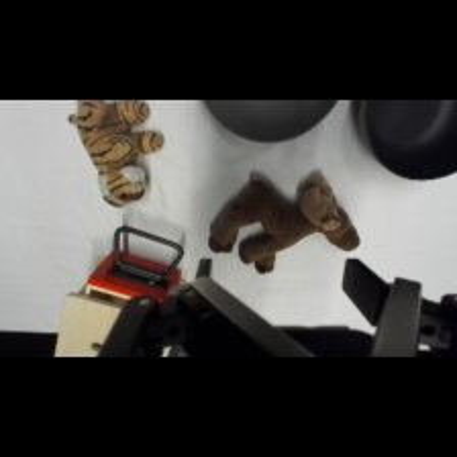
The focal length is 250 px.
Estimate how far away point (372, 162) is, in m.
0.367
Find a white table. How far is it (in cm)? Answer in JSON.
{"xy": [41, 205], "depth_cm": 38.3}
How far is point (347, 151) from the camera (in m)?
0.361
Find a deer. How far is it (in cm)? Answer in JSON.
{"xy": [280, 223], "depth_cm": 35.2}
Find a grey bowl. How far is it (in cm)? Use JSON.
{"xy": [268, 117], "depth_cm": 33.0}
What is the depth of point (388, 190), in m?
0.384
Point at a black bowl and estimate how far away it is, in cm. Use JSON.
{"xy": [409, 137], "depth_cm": 35.1}
